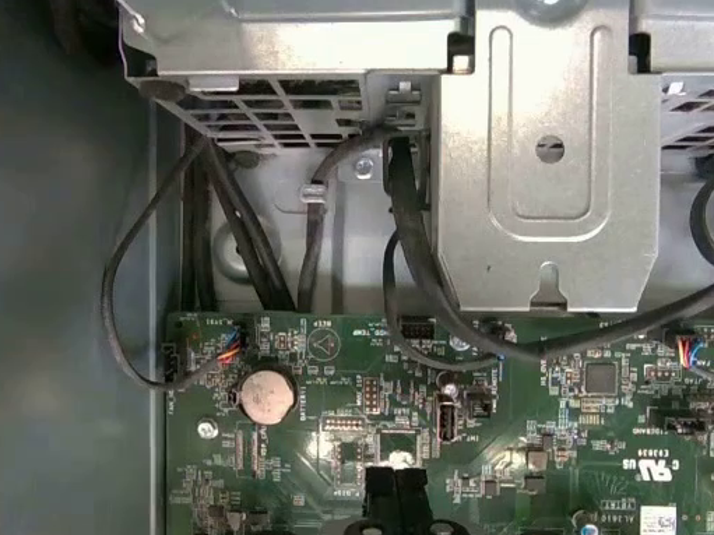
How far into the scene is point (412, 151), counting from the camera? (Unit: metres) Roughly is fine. 0.15 m
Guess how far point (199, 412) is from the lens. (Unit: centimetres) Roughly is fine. 21 cm
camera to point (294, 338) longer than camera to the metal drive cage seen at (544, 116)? Yes
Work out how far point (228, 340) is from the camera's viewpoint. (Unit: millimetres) 190 mm
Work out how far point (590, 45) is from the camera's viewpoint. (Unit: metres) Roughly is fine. 0.12 m
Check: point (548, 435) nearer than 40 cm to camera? Yes
